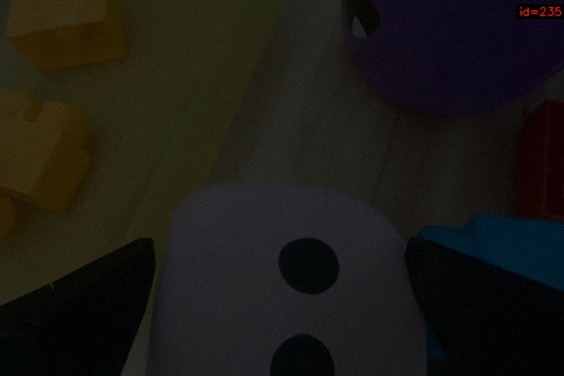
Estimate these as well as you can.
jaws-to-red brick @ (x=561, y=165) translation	Right 135mm; up 12mm; forward 63mm.
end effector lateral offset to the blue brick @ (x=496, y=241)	Right 90mm.
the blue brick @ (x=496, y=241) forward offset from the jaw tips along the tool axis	33mm.
